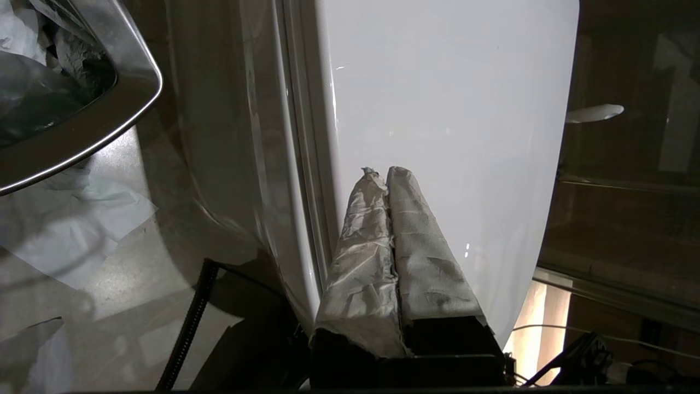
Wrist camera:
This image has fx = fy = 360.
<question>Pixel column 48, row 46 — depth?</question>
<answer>Around 33.8 centimetres.</answer>
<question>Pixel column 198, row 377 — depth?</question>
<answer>Around 65.0 centimetres.</answer>
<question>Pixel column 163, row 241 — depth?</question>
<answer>Around 59.6 centimetres.</answer>
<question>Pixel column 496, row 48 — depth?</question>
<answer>Around 36.3 centimetres.</answer>
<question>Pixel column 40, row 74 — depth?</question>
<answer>Around 29.5 centimetres.</answer>
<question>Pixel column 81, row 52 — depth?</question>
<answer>Around 30.2 centimetres.</answer>
